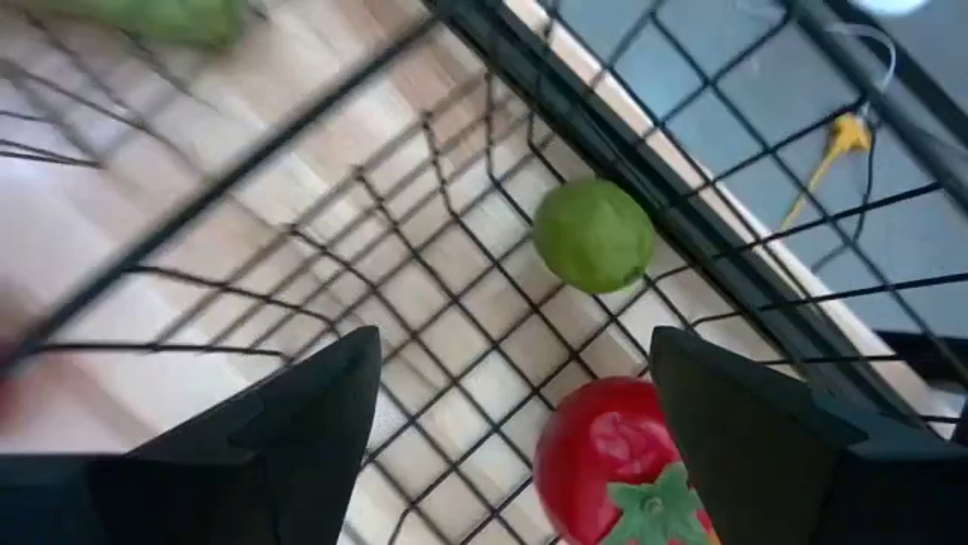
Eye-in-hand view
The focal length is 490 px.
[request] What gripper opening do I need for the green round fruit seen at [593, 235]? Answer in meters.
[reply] about 0.051 m
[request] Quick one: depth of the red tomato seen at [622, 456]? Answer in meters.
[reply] about 0.170 m
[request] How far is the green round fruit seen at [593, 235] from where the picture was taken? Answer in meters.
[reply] about 0.194 m
